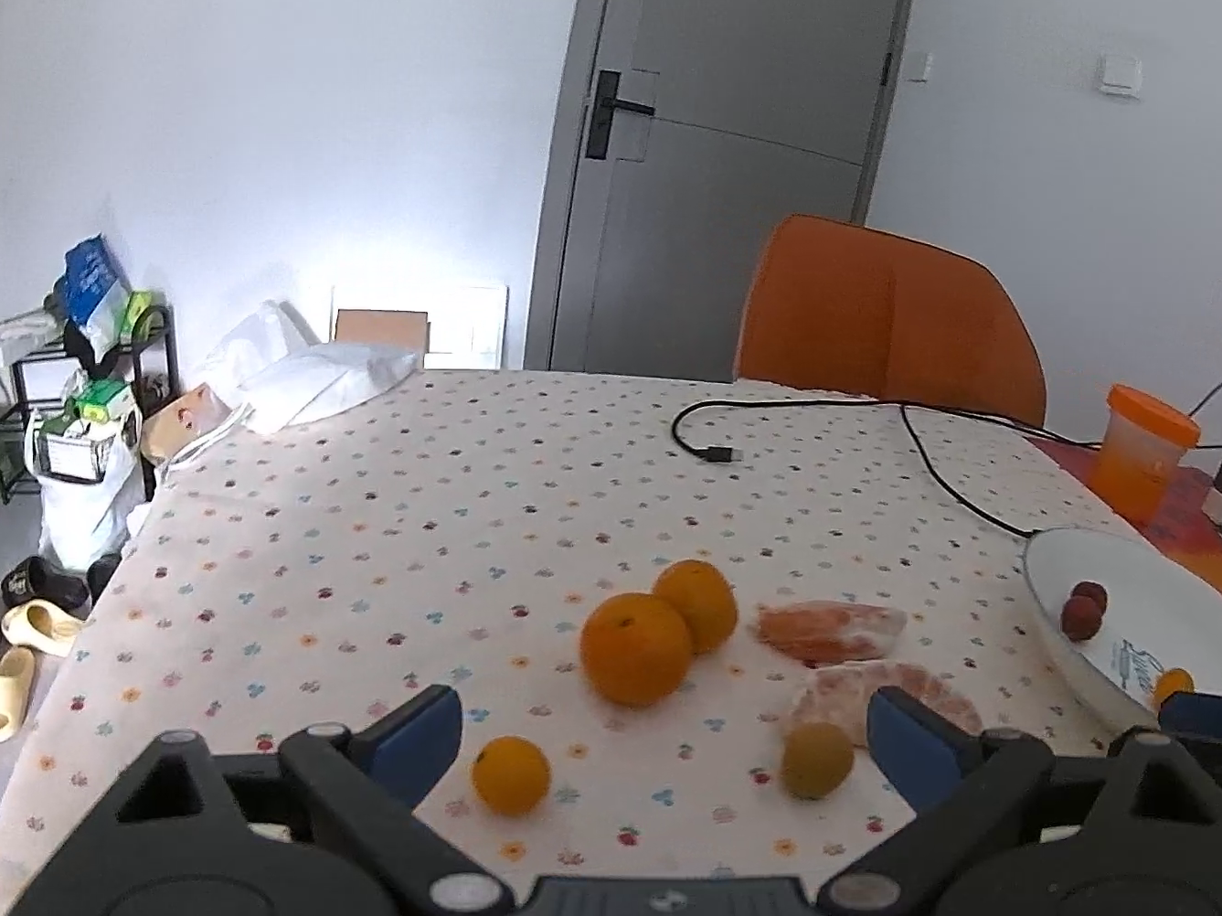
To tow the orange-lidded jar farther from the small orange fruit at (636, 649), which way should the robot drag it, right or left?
Right
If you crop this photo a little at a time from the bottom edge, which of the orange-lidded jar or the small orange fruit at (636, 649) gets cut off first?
The small orange fruit
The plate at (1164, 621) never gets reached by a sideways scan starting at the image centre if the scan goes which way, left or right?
Left
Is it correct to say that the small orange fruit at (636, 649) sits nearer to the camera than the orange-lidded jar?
Yes
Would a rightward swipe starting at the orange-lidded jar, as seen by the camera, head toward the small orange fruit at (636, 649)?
No
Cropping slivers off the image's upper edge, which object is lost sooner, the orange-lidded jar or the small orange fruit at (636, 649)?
The orange-lidded jar
